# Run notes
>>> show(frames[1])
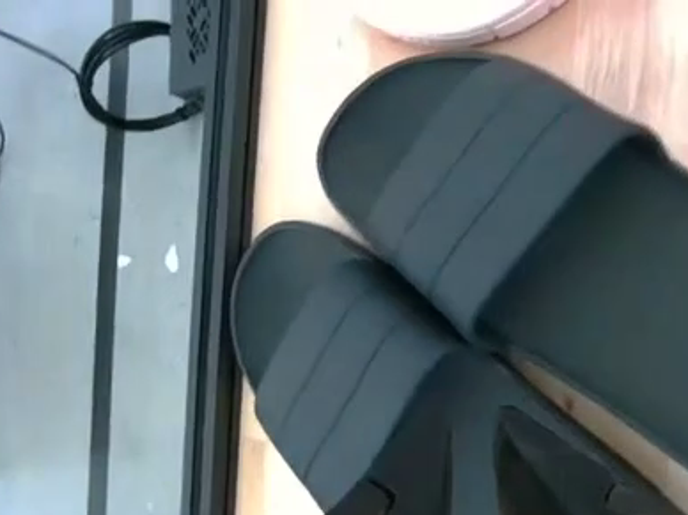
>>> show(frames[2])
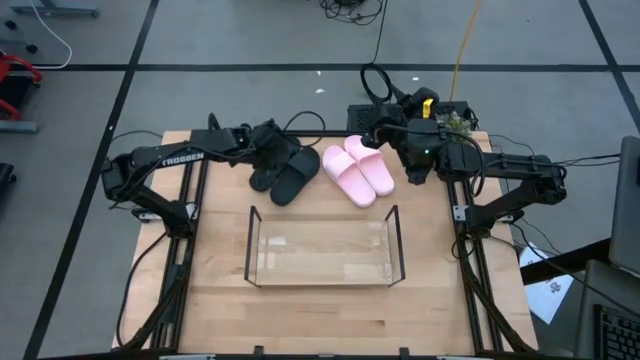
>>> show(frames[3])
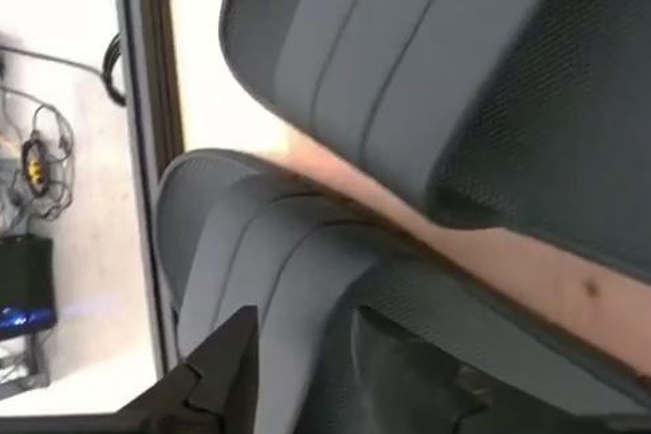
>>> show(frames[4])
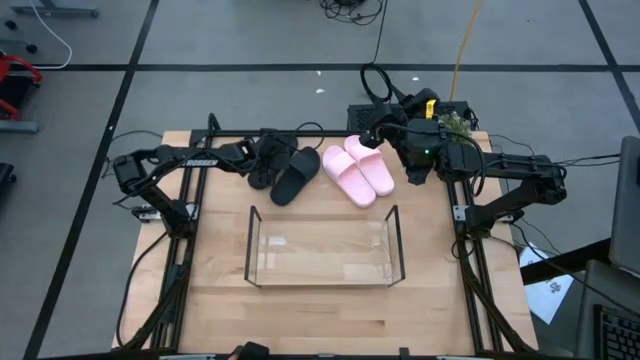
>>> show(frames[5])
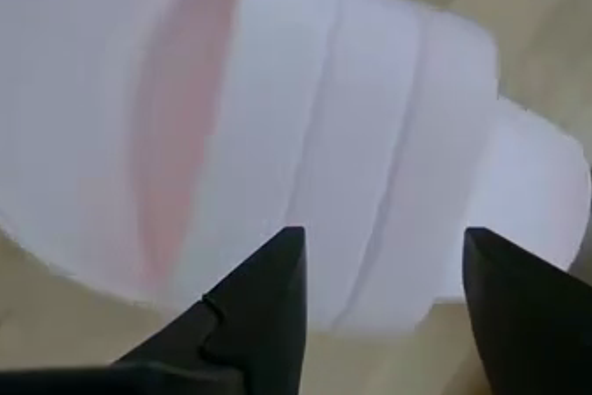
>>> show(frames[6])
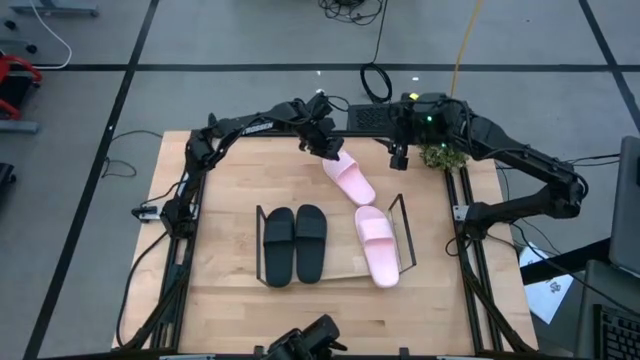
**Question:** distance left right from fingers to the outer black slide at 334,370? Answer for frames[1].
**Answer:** Left: 4.1 centimeters.

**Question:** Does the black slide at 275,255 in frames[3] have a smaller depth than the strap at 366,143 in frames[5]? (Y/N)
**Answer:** Y.

